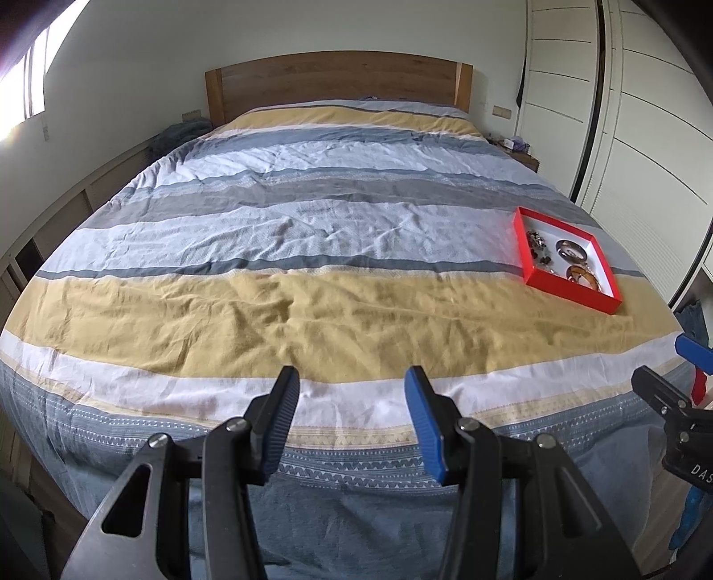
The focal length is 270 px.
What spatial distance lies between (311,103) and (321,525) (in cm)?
172.4

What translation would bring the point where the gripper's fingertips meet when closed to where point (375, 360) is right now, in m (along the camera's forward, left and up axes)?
(0.137, -0.023, -0.025)

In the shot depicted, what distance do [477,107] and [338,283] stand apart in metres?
2.094

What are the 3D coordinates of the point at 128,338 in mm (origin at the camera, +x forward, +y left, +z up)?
(275, 303, -52)

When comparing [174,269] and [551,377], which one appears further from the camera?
[174,269]

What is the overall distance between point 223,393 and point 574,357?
41.3 cm

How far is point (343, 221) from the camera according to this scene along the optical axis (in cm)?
46.8

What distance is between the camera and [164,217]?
20.00 inches

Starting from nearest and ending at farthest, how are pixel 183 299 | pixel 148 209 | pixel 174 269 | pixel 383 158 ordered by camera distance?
pixel 183 299 < pixel 174 269 < pixel 148 209 < pixel 383 158

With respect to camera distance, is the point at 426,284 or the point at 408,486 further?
the point at 426,284

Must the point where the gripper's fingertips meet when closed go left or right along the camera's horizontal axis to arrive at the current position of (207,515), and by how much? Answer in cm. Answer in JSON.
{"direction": "left", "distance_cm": 3.1}

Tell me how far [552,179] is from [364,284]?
187.0 centimetres

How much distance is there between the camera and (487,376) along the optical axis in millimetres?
259

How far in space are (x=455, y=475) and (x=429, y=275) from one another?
329 mm

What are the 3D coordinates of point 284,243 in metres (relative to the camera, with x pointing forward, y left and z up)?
(0.415, 0.106, 0.089)

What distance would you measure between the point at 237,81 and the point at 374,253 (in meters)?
1.888

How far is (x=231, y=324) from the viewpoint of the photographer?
11.73 inches

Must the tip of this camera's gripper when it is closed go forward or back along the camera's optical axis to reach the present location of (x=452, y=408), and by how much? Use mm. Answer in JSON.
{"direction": "back", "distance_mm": 45}

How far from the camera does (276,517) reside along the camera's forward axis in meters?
0.140

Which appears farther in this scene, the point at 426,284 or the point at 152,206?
the point at 152,206

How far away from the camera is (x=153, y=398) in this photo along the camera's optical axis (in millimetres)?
222

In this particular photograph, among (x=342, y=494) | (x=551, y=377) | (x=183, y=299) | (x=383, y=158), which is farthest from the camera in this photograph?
(x=383, y=158)

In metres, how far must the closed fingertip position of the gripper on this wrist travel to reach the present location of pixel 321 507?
0.118

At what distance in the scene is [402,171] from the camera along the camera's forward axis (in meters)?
0.678

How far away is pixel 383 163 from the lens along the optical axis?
73.6 centimetres

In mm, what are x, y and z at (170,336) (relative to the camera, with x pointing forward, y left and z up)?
(285, 228, -45)

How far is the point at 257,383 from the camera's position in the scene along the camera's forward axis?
24.8 centimetres
